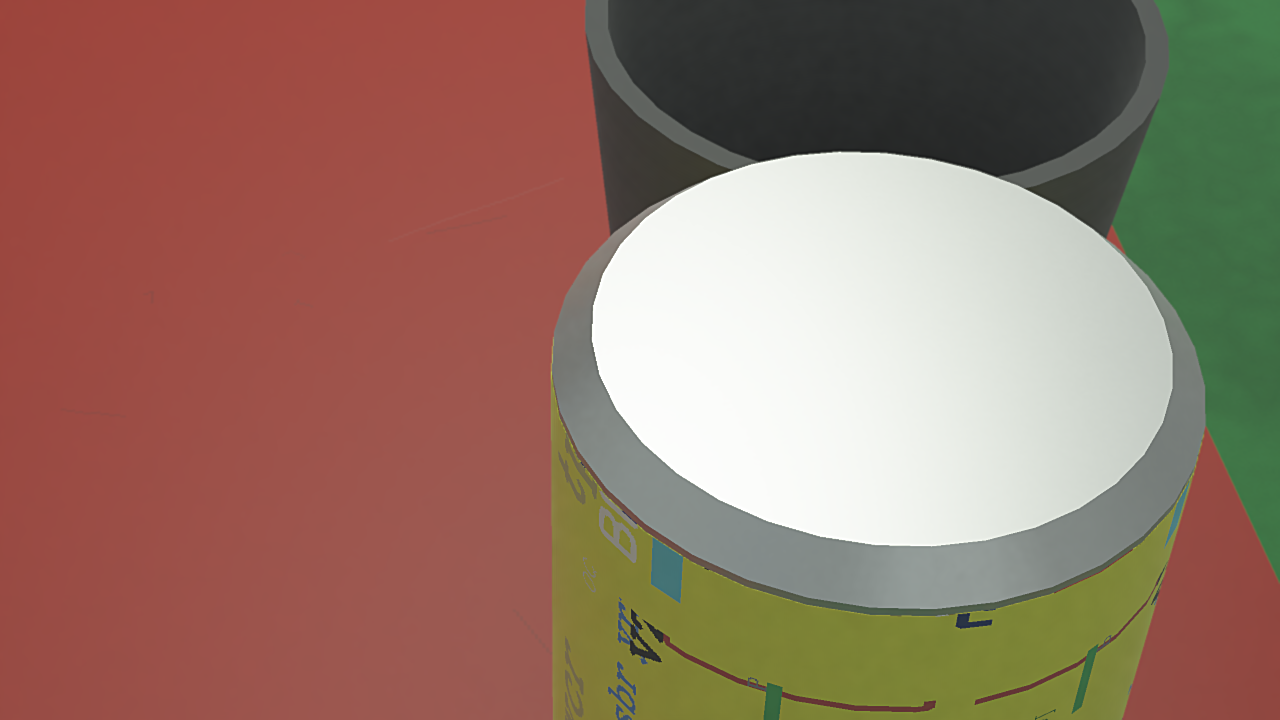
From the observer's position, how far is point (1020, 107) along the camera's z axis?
315 millimetres

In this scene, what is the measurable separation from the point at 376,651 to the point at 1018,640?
0.160 metres

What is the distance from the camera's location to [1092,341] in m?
0.214

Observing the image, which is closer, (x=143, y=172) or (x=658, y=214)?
(x=658, y=214)

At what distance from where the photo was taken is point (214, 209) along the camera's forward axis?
1.366 ft

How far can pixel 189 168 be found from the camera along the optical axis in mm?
425

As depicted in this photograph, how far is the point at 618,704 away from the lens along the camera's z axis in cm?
22.2

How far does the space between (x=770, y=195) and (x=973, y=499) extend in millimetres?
47

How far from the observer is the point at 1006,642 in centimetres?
19.8

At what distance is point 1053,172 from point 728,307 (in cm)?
6.2

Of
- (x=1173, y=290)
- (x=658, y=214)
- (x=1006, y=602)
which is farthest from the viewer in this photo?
(x=1173, y=290)

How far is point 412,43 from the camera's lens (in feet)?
1.504

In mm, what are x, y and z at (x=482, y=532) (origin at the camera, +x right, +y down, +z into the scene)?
(-26, 29, 356)

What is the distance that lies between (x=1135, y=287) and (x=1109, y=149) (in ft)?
0.154

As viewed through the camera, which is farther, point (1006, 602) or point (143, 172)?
point (143, 172)

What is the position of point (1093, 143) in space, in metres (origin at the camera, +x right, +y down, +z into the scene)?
(0.056, -0.027, 0.263)

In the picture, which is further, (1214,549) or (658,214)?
(1214,549)

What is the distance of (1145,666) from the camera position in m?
0.339

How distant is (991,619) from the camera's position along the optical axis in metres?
0.195

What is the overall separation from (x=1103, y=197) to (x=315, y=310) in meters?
0.173

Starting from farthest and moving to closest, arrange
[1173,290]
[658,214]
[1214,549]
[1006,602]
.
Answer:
[1173,290] → [1214,549] → [658,214] → [1006,602]

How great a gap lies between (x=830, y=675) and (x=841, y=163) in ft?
0.201

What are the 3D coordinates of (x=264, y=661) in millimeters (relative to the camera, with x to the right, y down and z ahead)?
(-59, 47, 336)
